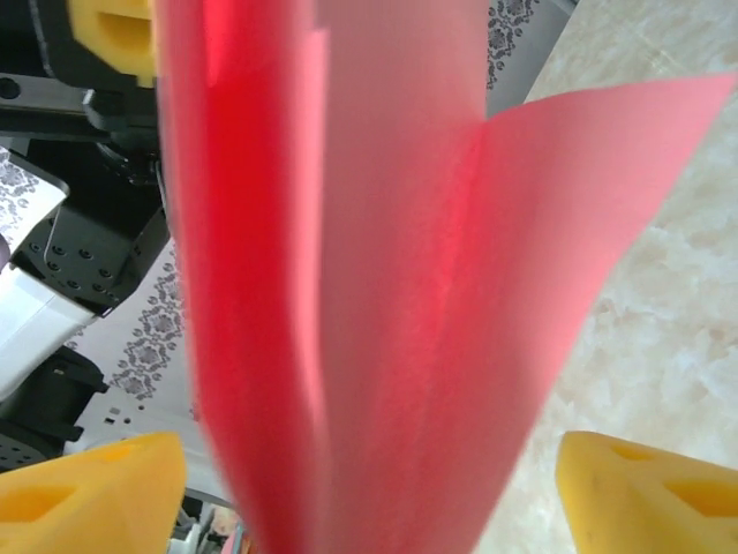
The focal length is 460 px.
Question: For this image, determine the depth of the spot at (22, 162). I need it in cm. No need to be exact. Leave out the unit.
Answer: 21

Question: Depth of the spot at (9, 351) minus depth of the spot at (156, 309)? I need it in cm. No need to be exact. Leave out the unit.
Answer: -36

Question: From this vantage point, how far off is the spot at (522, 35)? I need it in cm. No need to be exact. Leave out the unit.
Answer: 73

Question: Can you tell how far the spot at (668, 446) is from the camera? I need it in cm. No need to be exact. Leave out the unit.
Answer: 28

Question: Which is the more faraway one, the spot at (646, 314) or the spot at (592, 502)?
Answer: spot at (646, 314)

